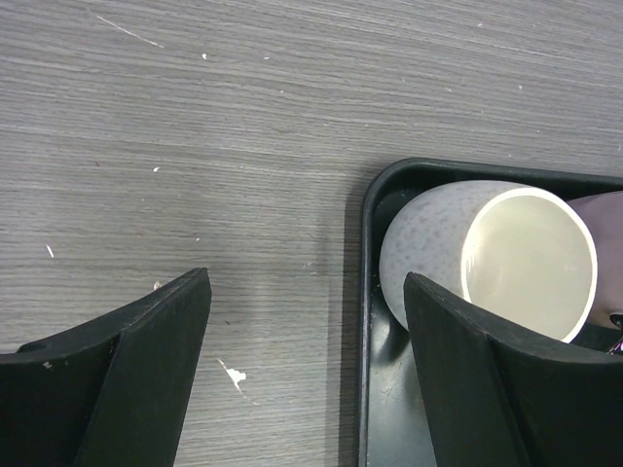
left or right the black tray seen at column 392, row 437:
right
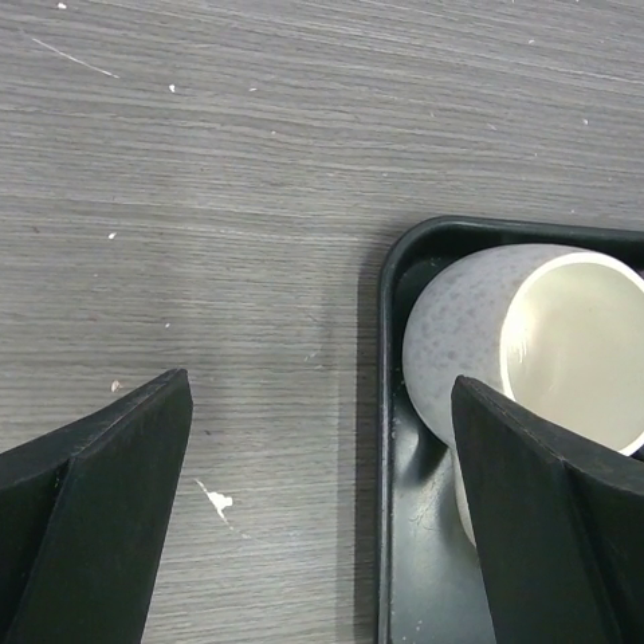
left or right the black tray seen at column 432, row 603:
right
